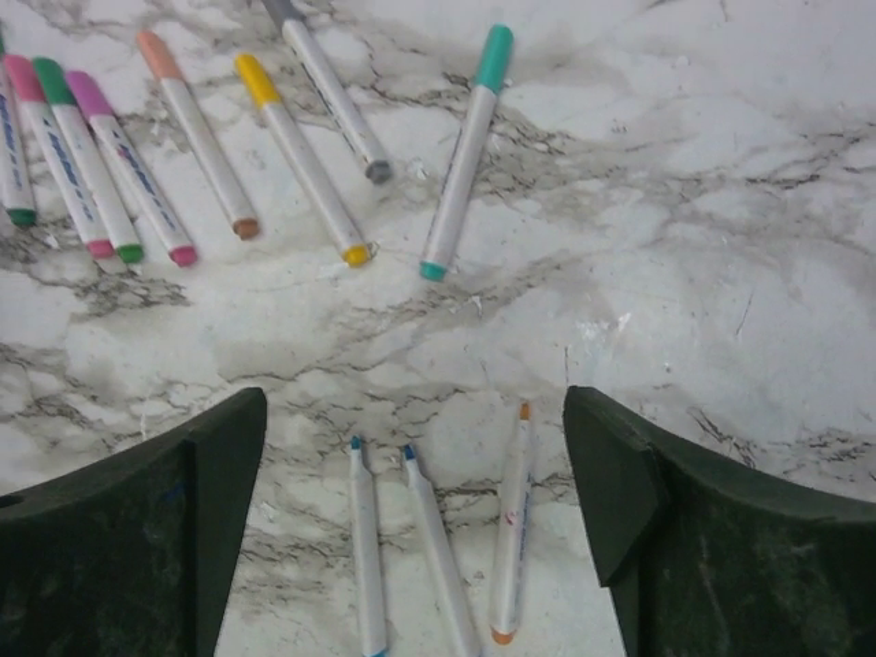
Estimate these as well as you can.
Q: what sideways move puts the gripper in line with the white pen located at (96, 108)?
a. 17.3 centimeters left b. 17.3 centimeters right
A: a
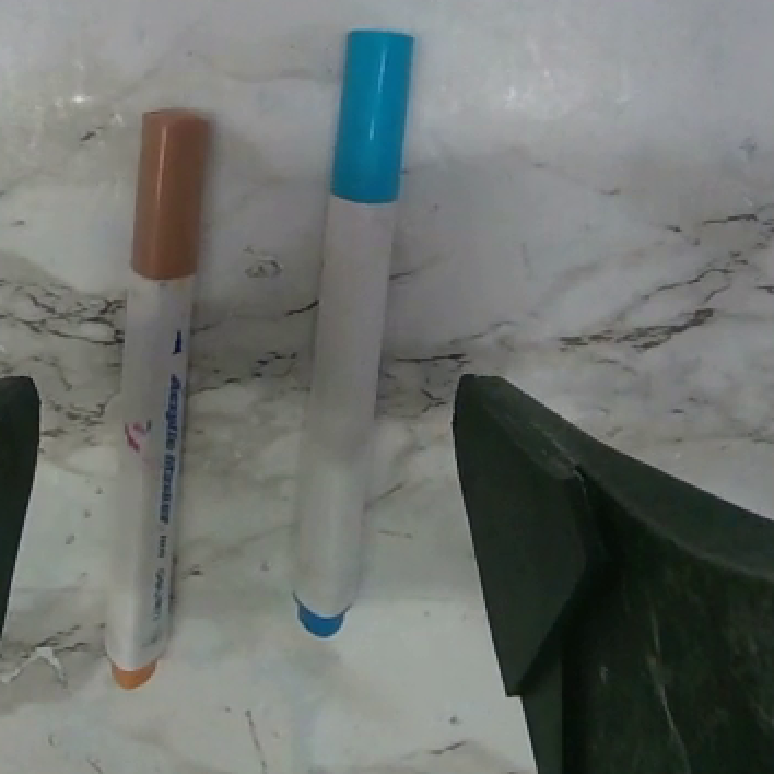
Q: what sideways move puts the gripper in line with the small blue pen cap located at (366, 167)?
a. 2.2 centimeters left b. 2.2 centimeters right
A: b
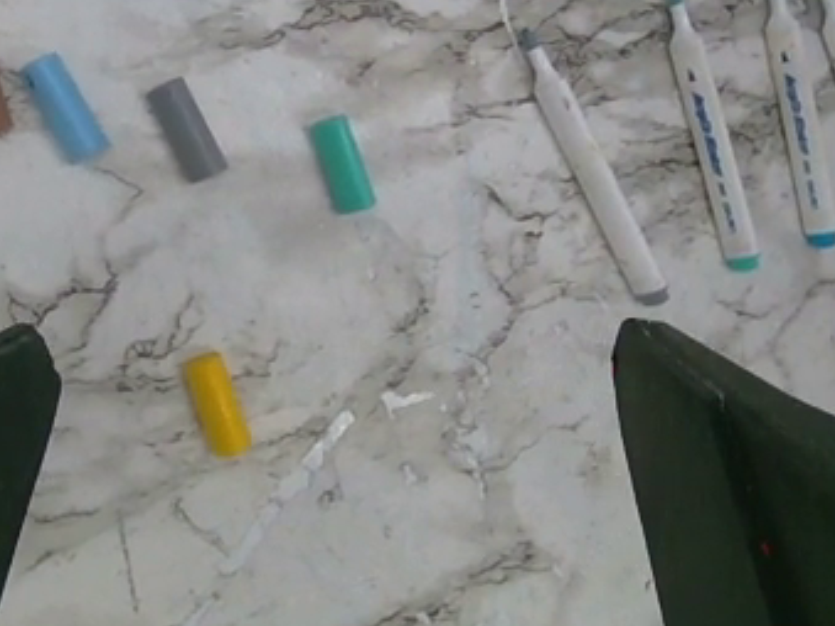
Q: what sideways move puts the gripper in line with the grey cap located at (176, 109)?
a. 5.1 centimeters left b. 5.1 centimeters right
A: a
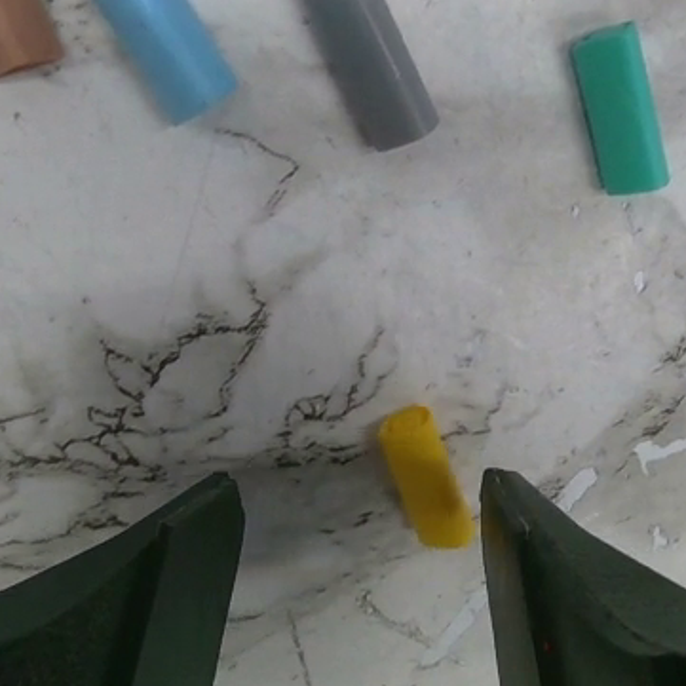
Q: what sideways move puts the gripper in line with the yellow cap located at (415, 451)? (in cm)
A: 1.2 centimeters right.
